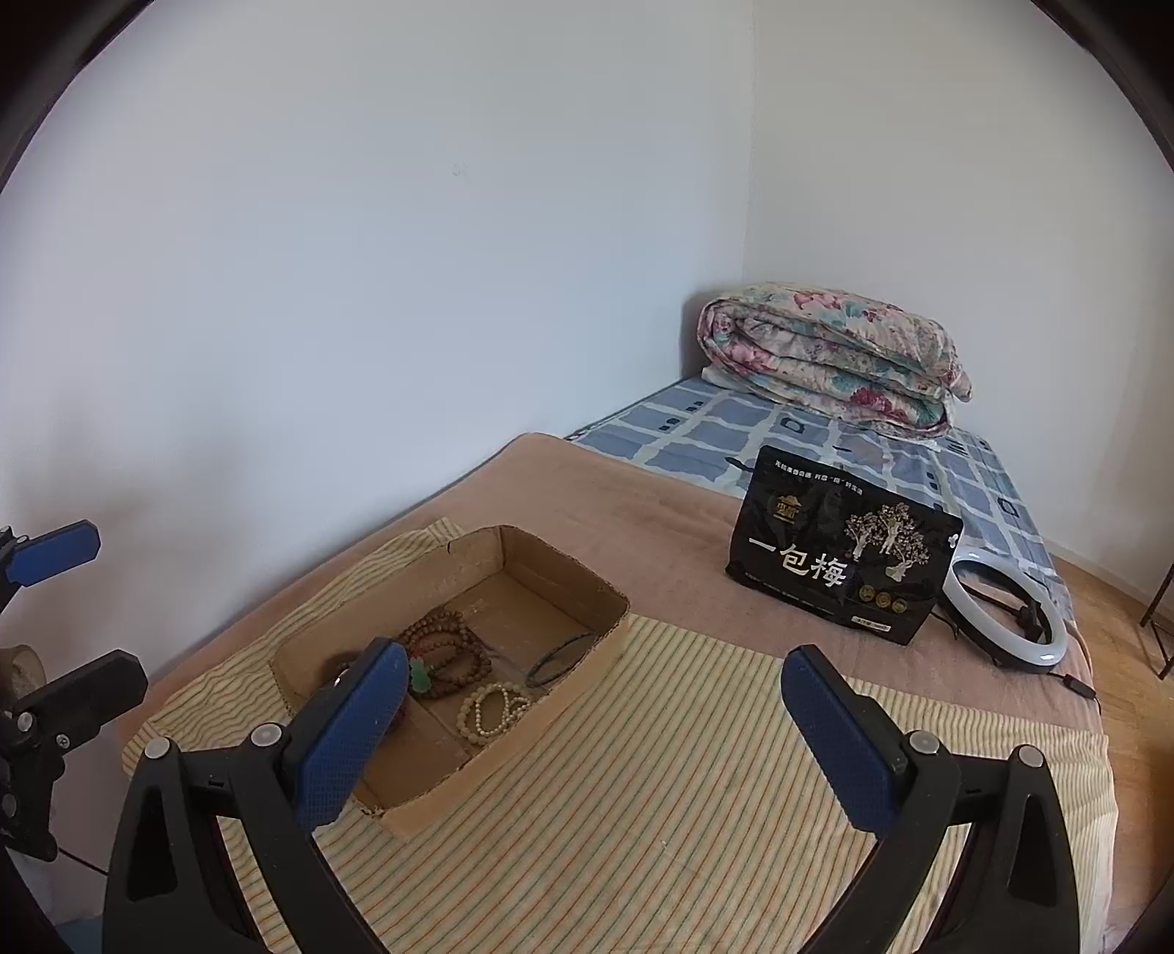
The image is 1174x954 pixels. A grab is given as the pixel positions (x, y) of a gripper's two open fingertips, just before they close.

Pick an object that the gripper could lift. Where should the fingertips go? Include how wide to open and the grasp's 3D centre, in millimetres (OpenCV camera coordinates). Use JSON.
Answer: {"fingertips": [[481, 729], [558, 753]], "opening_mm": 57, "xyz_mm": [-48, 158, 275]}

